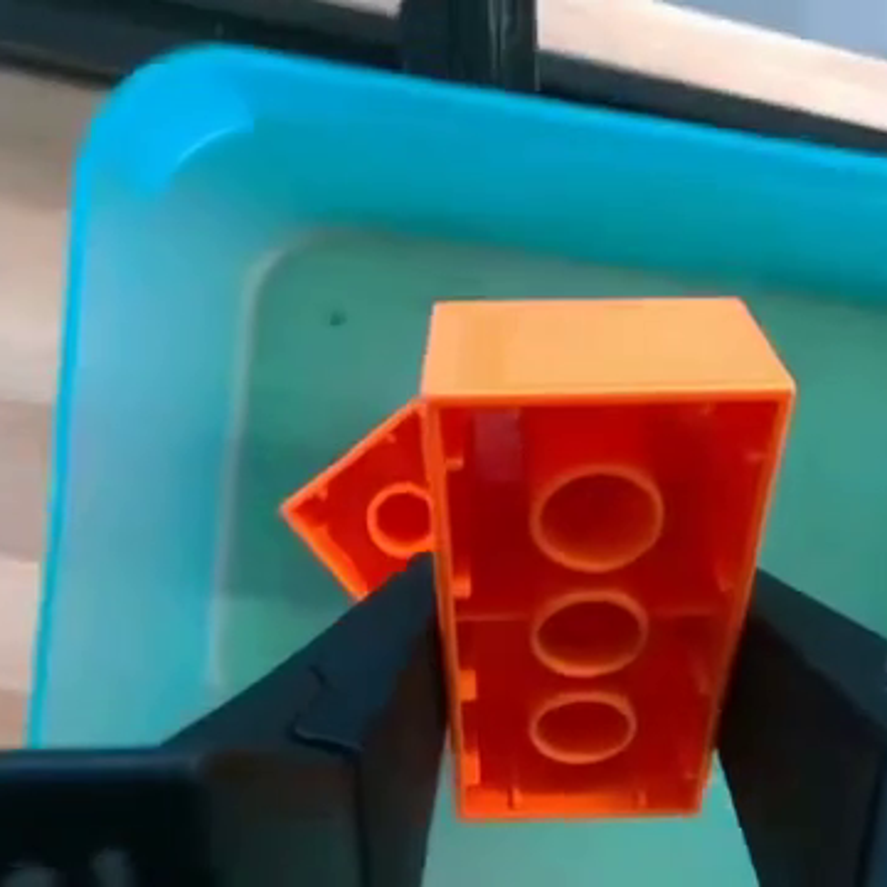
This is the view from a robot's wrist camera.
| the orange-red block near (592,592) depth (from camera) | 8.1 cm |
